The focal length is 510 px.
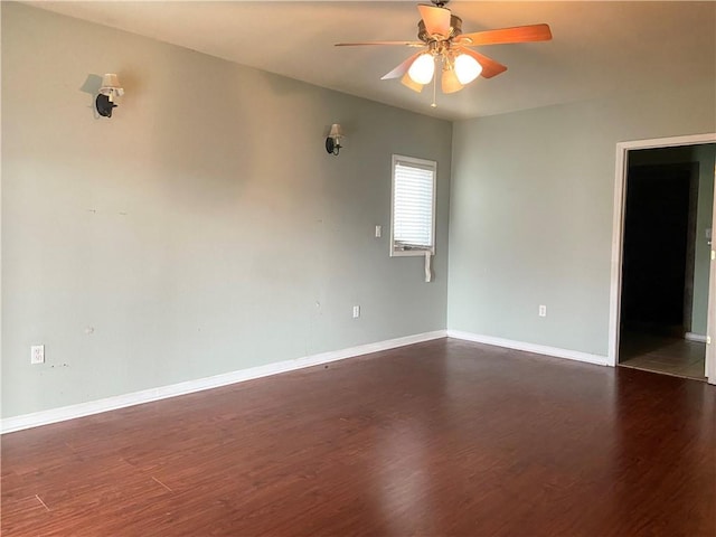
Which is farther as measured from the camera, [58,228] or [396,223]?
[396,223]

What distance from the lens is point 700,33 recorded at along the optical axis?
10.7 ft

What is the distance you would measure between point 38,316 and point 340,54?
105 inches

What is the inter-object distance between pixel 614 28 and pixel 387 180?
2.53 metres

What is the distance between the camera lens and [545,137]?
520 cm

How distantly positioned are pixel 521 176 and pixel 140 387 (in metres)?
4.17

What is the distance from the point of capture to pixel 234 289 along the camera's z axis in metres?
4.12

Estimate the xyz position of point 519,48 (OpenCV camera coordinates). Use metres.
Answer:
(1.12, -1.52, 3.51)

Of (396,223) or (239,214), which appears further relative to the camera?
(396,223)

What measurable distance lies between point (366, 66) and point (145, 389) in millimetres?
2928

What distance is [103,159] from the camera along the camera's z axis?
3365 millimetres

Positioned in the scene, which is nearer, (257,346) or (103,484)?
(103,484)

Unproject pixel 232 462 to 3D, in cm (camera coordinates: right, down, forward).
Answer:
(-68, 105, 274)

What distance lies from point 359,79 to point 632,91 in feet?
8.05

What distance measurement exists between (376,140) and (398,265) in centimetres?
134

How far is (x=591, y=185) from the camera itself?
4.90 metres

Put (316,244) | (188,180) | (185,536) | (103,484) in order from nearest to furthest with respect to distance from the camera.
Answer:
1. (185,536)
2. (103,484)
3. (188,180)
4. (316,244)

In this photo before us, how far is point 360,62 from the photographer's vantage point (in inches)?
151

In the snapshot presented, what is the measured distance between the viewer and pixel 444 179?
595 cm

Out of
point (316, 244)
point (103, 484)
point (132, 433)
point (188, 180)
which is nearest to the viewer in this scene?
point (103, 484)

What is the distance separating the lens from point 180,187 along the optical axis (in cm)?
375

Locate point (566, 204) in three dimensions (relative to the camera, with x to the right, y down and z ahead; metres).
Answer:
(2.09, -0.64, 5.08)

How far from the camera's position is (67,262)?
3.24 meters
